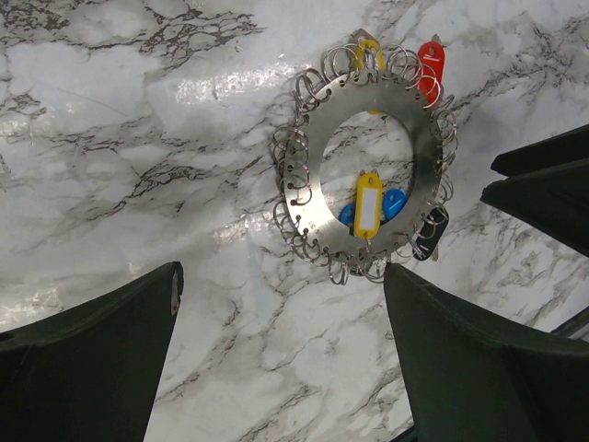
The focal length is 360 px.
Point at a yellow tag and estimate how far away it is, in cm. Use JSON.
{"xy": [369, 197], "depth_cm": 26.5}
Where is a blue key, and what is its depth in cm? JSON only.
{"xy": [393, 200], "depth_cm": 28.3}
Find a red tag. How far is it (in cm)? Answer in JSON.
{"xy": [433, 55], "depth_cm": 26.9}
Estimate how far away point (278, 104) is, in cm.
22.4
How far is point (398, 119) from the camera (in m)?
0.268
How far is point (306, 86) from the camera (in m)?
0.230
